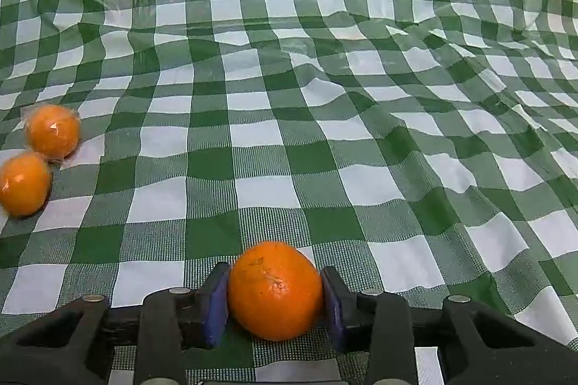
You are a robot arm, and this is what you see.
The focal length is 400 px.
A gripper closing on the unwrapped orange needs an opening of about 3.3 centimeters.
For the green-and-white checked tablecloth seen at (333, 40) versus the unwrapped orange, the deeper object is the green-and-white checked tablecloth.
